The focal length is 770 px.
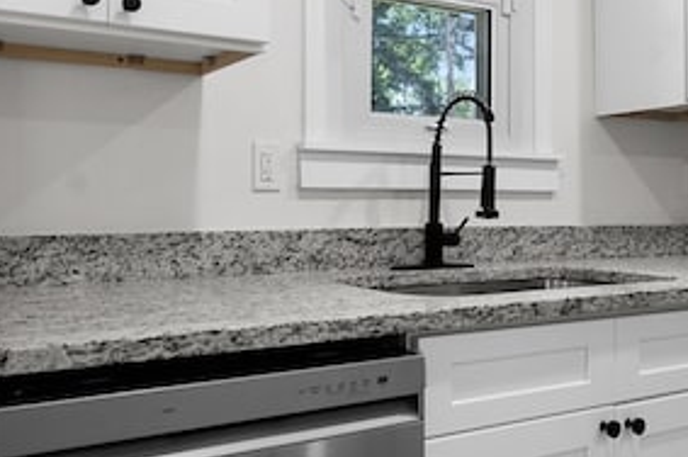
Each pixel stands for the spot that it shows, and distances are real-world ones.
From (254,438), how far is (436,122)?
53.0 inches

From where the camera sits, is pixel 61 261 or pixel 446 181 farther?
pixel 446 181

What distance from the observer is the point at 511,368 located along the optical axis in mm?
1437

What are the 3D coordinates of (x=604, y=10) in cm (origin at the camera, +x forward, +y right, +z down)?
(248, 81, -68)

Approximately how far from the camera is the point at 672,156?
8.95 ft

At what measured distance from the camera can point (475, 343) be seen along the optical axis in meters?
1.38

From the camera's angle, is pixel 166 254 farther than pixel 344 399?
Yes

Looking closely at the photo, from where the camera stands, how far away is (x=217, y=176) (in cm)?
183

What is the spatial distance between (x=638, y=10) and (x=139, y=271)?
1678 mm

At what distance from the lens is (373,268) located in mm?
2031

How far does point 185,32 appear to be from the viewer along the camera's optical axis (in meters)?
1.41

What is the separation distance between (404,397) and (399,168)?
927 millimetres

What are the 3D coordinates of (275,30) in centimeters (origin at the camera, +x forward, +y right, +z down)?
(191, -17, -49)

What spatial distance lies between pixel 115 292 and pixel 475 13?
4.67 ft

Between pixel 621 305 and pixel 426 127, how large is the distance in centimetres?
85

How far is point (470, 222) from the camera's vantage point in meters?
2.21

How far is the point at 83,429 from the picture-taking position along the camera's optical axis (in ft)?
3.24

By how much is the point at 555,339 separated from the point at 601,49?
4.38 feet

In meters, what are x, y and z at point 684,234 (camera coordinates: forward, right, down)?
(2.71, 1.15, 0.02)

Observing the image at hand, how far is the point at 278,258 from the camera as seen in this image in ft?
6.22

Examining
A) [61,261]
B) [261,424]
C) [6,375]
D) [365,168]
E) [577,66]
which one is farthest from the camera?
[577,66]

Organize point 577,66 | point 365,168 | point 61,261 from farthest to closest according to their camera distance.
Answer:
point 577,66 → point 365,168 → point 61,261

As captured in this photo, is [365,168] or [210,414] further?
[365,168]
